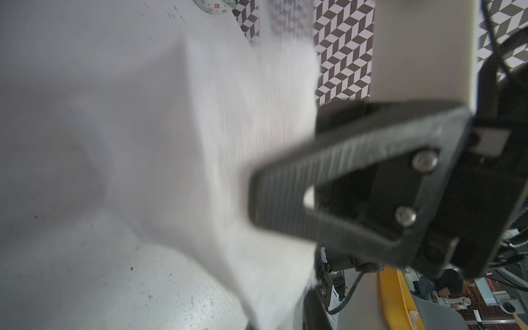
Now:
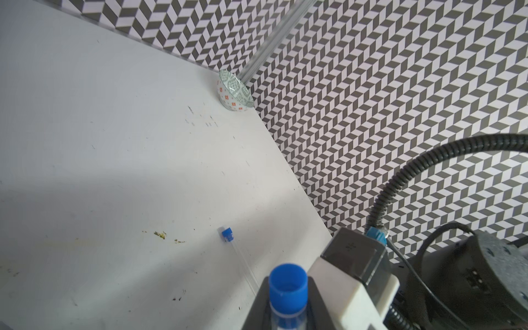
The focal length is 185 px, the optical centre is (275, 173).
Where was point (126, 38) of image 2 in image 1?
out of view
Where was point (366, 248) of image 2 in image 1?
moved
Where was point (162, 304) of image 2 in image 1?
[104, 219]
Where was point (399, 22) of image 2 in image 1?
out of view
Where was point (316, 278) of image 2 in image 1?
moved
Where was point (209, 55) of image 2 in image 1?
out of view
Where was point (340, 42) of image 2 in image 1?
out of view
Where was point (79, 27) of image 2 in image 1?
out of view
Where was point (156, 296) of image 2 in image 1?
[93, 208]
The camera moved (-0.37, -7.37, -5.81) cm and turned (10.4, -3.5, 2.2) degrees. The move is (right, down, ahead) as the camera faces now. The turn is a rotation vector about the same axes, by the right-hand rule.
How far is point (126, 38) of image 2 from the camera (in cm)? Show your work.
Match in image 1: out of view, so can't triangulate
Depth by eye ≈ 36.5 cm
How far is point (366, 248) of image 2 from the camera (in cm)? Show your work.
Match in image 1: it moved, so can't triangulate
Depth by eye ≈ 10.5 cm
